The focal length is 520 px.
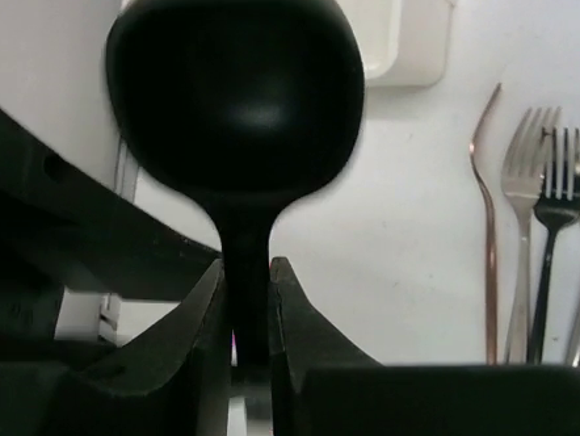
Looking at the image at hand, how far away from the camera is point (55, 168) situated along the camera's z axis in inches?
5.09

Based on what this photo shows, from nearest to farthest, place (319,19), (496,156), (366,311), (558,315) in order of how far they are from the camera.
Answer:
(319,19) → (558,315) → (496,156) → (366,311)

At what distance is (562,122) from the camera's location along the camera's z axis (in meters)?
0.31

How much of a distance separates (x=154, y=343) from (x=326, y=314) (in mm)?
351

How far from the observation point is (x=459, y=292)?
1.170ft

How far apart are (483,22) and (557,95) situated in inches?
2.74

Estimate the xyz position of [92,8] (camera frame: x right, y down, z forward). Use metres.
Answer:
(-0.259, -0.274, 0.659)

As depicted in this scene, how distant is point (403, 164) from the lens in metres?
0.38

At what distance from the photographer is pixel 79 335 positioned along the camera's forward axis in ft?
2.36

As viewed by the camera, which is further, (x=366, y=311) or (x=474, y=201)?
(x=366, y=311)

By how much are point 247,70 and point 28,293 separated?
0.342ft

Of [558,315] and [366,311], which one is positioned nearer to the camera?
[558,315]

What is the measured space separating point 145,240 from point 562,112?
27.5cm

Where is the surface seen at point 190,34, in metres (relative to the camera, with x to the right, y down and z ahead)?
(-0.017, -0.032, 0.090)

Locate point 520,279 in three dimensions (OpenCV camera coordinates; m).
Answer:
(0.143, 0.038, 0.329)

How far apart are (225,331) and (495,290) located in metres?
0.27

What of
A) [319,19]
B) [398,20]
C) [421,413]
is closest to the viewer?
[421,413]

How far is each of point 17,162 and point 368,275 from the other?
31.3 centimetres

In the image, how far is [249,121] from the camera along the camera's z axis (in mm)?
99

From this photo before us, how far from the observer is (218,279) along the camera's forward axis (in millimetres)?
122

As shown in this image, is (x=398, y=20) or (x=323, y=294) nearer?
(x=398, y=20)

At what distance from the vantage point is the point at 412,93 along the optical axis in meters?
0.38

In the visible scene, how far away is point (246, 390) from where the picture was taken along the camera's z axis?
0.450 feet
